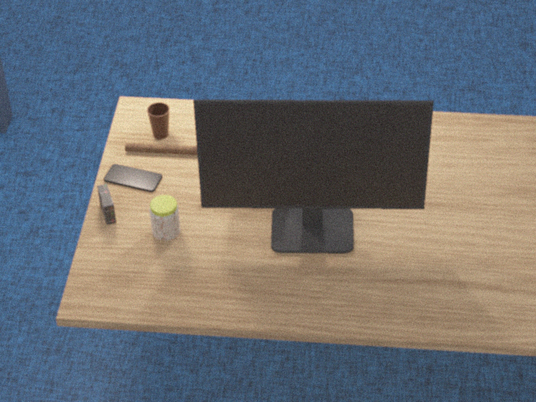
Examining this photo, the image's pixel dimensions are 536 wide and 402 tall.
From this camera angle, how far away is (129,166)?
3.663 metres

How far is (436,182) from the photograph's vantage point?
11.769 ft

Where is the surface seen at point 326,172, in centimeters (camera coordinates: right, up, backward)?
(14.9, 7.2, -330.7)

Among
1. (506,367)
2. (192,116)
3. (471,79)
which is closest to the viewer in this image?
(192,116)

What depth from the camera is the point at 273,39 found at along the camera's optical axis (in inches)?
211.64

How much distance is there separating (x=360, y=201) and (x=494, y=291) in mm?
416

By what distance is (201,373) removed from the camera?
13.465ft

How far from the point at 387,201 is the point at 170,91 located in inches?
76.90

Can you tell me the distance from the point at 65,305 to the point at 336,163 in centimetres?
77.7

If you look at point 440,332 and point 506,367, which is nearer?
point 440,332

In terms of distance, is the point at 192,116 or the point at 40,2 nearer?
the point at 192,116

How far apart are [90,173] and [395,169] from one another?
180.2cm

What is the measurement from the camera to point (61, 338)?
4222mm

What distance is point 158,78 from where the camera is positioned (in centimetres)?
520.4

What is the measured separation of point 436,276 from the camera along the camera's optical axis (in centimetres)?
333.1

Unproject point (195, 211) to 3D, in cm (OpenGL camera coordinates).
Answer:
(-19.8, -2.9, -352.4)

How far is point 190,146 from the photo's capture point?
145.06 inches
